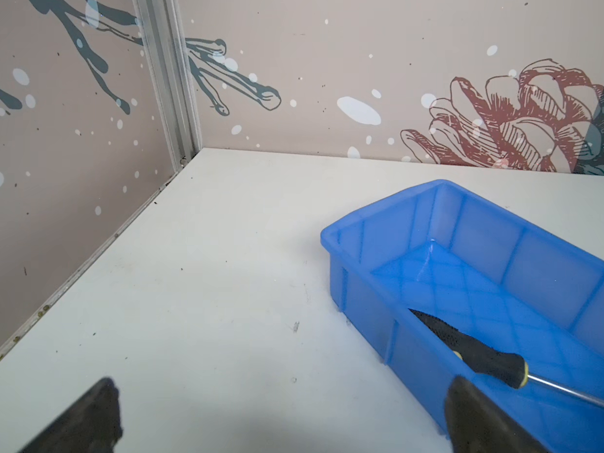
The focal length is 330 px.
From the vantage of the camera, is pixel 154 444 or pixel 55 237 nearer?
pixel 154 444

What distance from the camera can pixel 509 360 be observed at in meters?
0.21

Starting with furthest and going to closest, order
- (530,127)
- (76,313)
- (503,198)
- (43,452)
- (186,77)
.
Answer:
(186,77), (530,127), (503,198), (76,313), (43,452)

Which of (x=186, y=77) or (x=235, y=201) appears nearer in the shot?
(x=235, y=201)

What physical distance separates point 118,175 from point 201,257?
0.20 m

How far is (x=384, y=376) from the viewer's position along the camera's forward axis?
0.733 ft

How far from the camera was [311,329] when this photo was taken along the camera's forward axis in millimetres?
250

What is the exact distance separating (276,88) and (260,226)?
22.1 centimetres

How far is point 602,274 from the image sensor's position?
220 millimetres

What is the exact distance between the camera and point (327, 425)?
20.1 centimetres

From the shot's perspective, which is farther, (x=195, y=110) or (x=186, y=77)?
(x=195, y=110)

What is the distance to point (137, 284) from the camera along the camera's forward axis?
28.2 centimetres

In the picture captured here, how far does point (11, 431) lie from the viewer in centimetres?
19.3

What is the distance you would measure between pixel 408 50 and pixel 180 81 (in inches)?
12.58

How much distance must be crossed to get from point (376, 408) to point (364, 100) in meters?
0.36

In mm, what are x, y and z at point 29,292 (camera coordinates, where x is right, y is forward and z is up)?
(-270, 310, -60)

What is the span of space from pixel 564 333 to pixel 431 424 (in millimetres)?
120

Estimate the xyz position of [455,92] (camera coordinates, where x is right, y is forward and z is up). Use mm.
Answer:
(197, 430, 163)

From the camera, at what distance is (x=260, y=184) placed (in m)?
0.41

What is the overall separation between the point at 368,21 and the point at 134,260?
375 mm

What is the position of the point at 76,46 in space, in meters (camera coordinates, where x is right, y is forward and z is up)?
(-0.241, 0.322, 0.179)

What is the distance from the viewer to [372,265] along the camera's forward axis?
28.4 centimetres

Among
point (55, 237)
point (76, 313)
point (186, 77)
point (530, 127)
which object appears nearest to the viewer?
point (76, 313)
